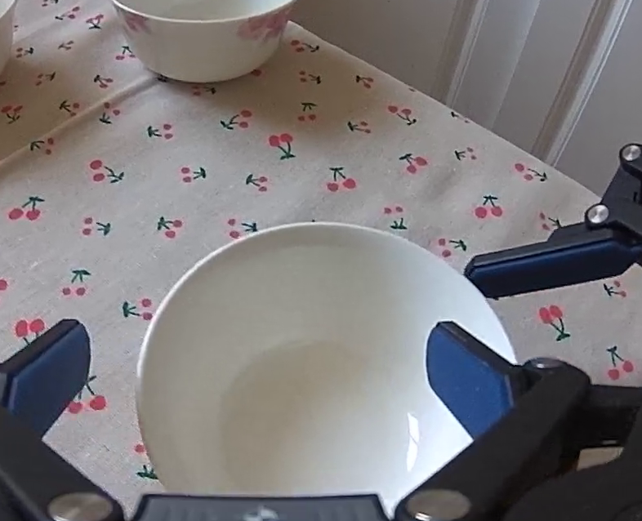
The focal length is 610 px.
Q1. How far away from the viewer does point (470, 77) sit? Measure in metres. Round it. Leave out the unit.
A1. 0.73

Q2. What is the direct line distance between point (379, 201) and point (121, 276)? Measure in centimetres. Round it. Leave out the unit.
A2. 12

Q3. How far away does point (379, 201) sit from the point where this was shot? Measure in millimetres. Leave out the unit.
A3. 282

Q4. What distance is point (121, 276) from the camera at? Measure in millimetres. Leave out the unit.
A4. 238

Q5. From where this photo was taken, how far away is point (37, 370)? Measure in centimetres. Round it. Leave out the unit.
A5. 11

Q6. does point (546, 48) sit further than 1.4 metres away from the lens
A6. No

